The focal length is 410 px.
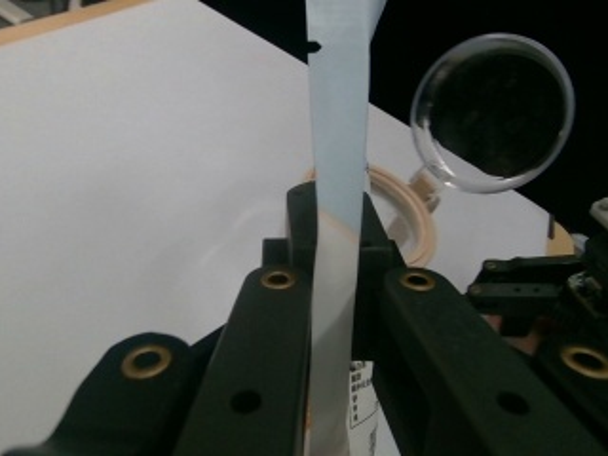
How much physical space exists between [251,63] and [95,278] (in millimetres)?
303

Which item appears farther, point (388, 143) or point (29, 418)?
point (388, 143)

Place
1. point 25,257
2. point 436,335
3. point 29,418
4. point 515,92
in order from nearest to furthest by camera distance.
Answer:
1. point 436,335
2. point 29,418
3. point 515,92
4. point 25,257

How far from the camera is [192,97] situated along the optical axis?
382 millimetres

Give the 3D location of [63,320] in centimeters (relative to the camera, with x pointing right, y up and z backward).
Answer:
(-13.4, -5.1, -22.6)

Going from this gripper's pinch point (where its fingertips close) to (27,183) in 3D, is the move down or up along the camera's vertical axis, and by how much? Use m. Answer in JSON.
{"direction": "up", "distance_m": 0.025}

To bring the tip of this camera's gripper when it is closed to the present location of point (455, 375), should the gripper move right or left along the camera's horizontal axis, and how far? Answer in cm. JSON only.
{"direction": "right", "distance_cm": 1.8}

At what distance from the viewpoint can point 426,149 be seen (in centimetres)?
23.9

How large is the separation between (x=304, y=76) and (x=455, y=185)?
11.55 inches

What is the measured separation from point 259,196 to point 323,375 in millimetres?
261

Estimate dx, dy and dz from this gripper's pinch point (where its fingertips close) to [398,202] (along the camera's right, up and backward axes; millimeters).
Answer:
(53, 11, -136)

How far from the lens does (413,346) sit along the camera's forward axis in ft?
0.214

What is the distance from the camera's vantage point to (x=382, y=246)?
0.088 metres

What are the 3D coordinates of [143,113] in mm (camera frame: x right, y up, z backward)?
(-137, 98, -348)

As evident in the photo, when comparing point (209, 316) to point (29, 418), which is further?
point (209, 316)

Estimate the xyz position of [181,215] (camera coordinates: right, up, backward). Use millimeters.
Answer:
(-88, 9, -296)

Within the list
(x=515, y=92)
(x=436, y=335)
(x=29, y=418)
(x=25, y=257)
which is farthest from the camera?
(x=25, y=257)

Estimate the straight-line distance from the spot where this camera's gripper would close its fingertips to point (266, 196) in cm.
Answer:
23.1

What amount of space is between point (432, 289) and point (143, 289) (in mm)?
216

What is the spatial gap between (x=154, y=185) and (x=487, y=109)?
0.228 metres

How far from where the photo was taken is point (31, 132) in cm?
29.8

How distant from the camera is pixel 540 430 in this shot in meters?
0.048

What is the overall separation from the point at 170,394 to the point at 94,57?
1.322ft

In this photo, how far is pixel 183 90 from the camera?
15.12 inches

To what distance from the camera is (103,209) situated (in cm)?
27.7

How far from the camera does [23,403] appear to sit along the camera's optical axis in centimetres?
19.6

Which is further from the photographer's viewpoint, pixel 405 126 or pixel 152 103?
pixel 405 126
